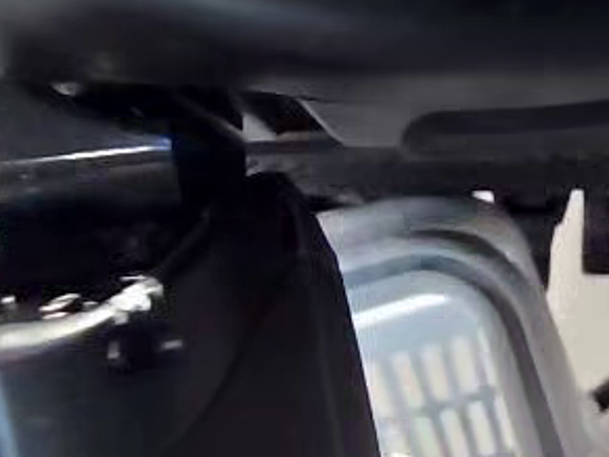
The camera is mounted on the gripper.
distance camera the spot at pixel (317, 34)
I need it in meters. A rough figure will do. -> 0.05
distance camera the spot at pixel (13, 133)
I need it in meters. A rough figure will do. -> 0.06
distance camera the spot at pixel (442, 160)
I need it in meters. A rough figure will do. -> 0.07
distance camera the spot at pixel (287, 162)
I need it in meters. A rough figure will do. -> 0.08
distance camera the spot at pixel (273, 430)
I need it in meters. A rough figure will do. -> 0.06
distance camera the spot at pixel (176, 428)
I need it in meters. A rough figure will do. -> 0.05
